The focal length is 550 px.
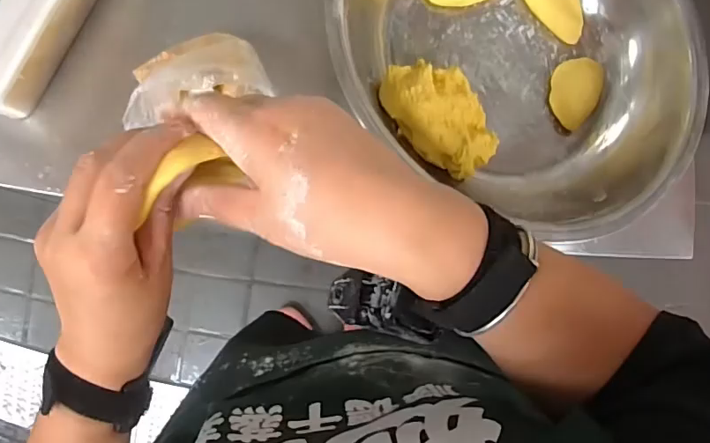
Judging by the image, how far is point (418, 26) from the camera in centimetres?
59.6

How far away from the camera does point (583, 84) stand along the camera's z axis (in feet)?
1.896

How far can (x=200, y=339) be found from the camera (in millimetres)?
1284

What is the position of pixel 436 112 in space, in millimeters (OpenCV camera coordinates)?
(81, -103, 519)

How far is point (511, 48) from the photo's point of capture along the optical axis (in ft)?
1.967

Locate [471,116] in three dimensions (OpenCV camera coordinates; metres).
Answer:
(0.123, -0.103, 0.545)

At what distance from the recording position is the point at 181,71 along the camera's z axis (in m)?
0.479

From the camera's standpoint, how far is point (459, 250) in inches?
9.49

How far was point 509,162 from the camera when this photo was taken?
0.615 meters

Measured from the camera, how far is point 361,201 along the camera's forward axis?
0.771 feet

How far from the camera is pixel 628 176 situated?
52.0 cm

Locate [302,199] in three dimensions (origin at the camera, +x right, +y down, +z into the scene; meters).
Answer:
(-0.022, -0.009, 0.231)
